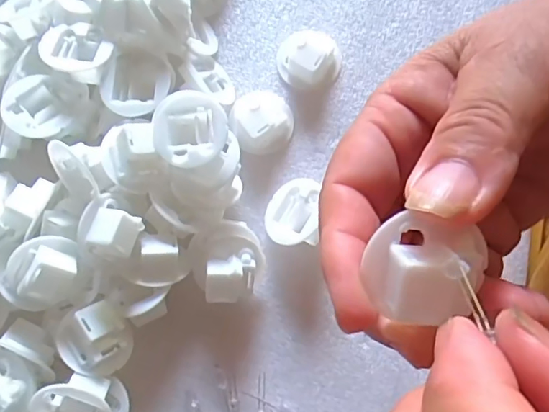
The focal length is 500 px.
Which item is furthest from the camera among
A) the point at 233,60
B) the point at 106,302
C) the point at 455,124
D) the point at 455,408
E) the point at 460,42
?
the point at 233,60

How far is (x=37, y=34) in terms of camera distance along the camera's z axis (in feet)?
0.837

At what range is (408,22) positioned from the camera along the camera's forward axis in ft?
0.889

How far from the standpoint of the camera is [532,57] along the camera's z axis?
0.438 ft

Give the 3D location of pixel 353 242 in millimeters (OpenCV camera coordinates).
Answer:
(22, 10, 136)

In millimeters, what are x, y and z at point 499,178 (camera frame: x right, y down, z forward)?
(55, -7, 121)

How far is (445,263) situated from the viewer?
11.8 centimetres

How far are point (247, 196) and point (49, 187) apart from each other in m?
0.093

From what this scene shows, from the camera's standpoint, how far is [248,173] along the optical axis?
25.3 centimetres

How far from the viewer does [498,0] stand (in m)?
0.274

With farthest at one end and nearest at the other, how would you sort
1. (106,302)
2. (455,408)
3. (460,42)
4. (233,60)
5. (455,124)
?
(233,60) > (106,302) > (460,42) > (455,124) > (455,408)

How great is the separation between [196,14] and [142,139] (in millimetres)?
90

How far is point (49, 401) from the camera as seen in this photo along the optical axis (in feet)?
0.670

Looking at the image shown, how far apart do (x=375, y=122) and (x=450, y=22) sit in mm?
154

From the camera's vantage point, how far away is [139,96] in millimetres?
231

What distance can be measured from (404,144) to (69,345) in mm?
161

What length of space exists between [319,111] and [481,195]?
0.497 ft

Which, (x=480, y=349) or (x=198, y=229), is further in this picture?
(x=198, y=229)

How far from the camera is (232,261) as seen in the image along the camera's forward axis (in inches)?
8.88

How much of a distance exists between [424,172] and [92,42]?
0.605 feet

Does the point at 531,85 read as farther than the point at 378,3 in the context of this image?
No

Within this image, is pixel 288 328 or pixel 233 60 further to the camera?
pixel 233 60

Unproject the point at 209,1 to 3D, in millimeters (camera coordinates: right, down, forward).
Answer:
(-35, -110, 269)
